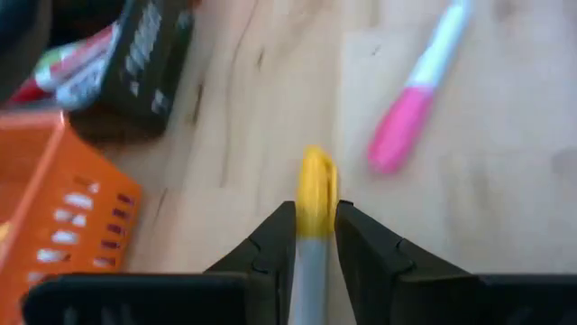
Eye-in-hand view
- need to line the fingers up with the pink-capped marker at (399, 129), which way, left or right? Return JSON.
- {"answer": "right"}
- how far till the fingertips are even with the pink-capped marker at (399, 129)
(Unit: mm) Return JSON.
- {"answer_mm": 17}
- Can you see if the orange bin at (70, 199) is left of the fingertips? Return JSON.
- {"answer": true}
